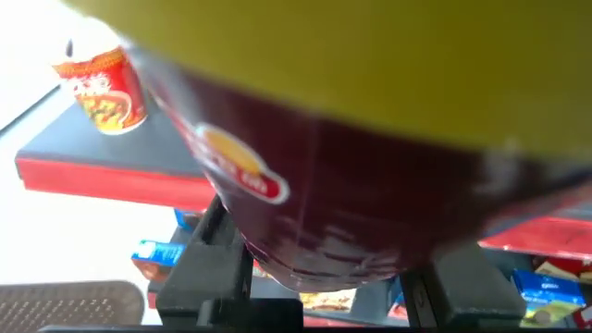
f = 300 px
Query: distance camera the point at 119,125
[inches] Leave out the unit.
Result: 14.7
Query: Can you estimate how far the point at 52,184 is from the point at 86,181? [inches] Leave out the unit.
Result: 2.0
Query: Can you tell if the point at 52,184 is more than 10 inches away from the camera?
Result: Yes.
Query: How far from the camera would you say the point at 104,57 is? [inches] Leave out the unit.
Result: 12.6
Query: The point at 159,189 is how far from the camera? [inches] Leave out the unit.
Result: 13.8
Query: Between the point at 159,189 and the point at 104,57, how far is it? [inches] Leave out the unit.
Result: 5.9
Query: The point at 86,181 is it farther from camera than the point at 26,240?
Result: No.
